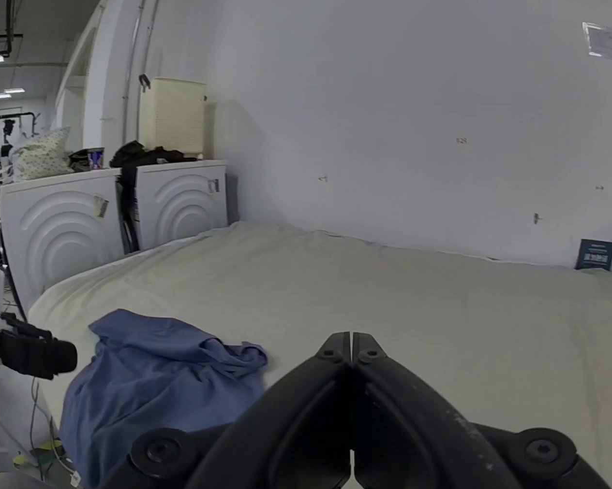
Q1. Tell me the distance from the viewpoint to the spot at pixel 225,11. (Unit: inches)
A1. 56.1 inches

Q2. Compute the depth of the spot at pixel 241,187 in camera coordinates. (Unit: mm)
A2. 1659 millimetres

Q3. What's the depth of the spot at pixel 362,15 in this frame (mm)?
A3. 965 millimetres

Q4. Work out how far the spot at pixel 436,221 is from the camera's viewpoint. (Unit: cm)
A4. 105.4 centimetres

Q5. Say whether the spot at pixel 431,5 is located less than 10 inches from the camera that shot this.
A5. nope

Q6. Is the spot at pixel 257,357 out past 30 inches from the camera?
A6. nope

